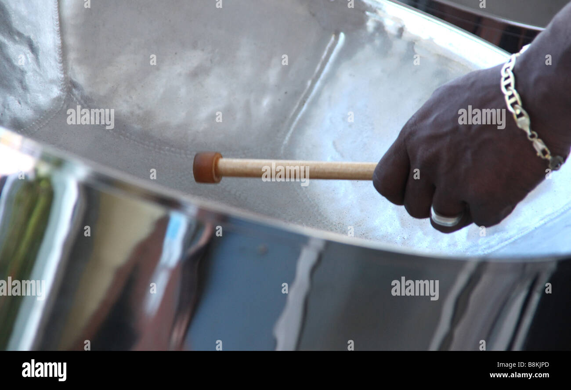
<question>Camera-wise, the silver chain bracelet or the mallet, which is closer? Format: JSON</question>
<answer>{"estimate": "silver chain bracelet"}</answer>
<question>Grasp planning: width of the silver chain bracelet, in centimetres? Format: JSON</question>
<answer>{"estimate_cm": 0.8}</answer>
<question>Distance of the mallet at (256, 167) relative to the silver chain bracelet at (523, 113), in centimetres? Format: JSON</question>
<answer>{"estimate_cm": 22.3}</answer>
